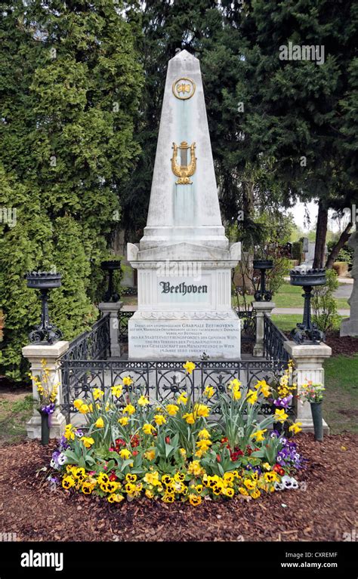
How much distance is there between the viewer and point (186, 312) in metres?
7.02

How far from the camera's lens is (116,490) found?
356 centimetres

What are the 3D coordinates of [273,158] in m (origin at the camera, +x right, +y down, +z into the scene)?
(2.09, -2.91, 9.60)

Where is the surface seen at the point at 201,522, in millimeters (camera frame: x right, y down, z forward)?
(170, 1776, 3293)

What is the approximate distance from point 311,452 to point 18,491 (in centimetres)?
287

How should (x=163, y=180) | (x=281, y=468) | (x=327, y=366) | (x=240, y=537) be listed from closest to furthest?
(x=240, y=537), (x=281, y=468), (x=163, y=180), (x=327, y=366)

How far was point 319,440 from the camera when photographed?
190 inches

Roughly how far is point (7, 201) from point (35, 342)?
10.6 ft

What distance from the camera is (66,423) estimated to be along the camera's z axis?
17.3 feet

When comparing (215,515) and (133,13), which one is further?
(133,13)

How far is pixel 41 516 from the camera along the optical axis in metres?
3.42

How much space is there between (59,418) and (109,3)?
8033mm

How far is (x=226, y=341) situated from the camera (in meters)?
6.83

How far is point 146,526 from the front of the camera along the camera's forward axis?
3252 mm

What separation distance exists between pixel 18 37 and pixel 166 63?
3824 mm

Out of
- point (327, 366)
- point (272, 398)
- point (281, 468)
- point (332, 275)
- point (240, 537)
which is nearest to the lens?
point (240, 537)

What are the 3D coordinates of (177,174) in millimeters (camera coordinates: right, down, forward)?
(-32, -1955, 7297)

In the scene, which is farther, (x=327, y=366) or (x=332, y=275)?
(x=332, y=275)

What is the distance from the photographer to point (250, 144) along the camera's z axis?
9570 millimetres

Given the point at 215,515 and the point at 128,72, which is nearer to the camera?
the point at 215,515

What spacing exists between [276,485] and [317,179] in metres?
7.53

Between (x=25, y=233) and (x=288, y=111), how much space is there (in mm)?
6090

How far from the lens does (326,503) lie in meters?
3.53
